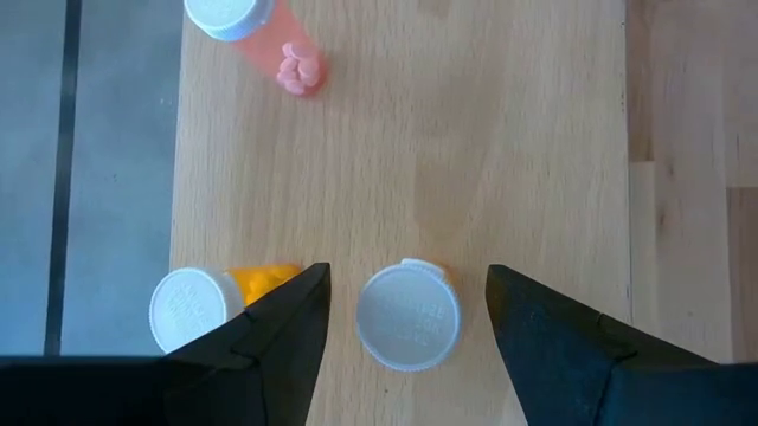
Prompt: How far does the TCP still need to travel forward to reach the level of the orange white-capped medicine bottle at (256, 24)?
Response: Approximately 0.03 m

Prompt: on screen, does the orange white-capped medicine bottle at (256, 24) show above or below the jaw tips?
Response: Above

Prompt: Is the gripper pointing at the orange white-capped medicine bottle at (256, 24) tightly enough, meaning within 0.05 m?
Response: No

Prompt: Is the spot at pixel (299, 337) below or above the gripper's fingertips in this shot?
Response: Below

